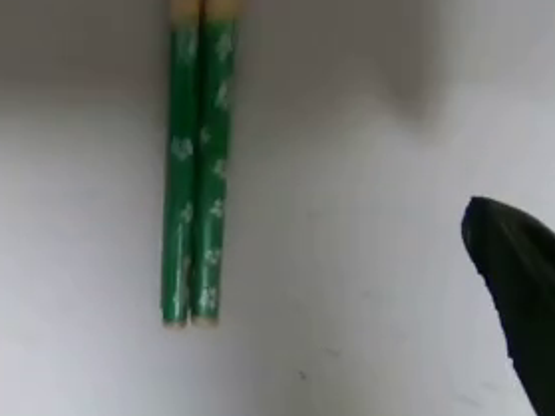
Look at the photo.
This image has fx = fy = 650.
<question>Could you estimate how far the spot at (209, 174) is from the camera? Round it. Use a full sentence.</question>
<answer>The spot at (209, 174) sits 0.15 metres from the camera.</answer>
<question>Is the spot at (227, 341) at less than 0.3 metres from the camera? (Y/N)</question>
<answer>Y</answer>
<question>Camera-to-spot at (430, 261) range? Round it. Use a full sentence.</question>
<answer>Seen from the camera, the spot at (430, 261) lies at a depth of 0.17 metres.</answer>
<question>Estimate the camera's range to the spot at (6, 323). Round it. Use a full sentence.</question>
<answer>The photo places the spot at (6, 323) at a depth of 0.17 metres.</answer>
